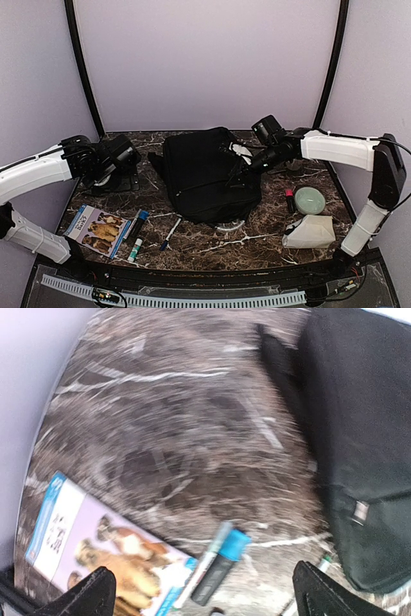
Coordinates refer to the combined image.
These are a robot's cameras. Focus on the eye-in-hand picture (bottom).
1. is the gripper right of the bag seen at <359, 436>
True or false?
False
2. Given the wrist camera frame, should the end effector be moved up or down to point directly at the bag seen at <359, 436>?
Up
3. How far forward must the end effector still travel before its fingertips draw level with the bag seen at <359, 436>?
14.3 cm
